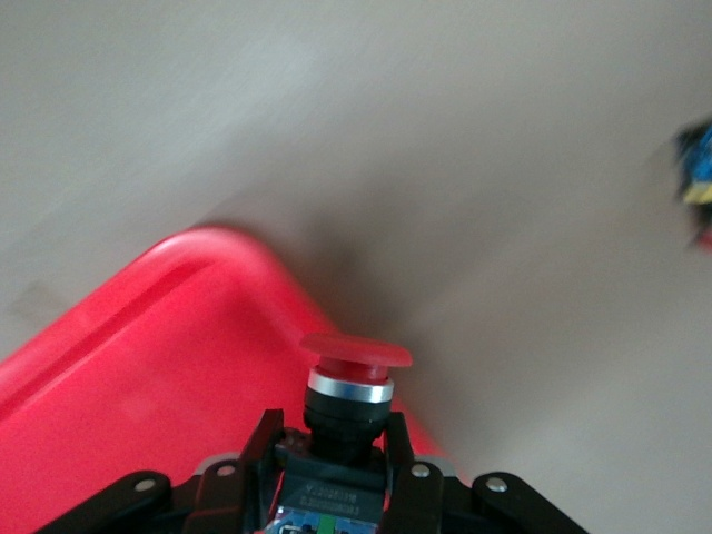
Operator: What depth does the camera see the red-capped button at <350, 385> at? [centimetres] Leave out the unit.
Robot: 13.6
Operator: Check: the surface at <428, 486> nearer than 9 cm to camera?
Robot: No.
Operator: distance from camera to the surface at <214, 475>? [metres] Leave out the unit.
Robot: 0.114
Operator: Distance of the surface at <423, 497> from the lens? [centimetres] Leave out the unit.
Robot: 10.2
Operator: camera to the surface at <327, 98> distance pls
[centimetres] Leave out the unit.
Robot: 21.7
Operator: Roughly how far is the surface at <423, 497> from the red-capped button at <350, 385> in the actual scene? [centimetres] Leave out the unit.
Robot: 4.2
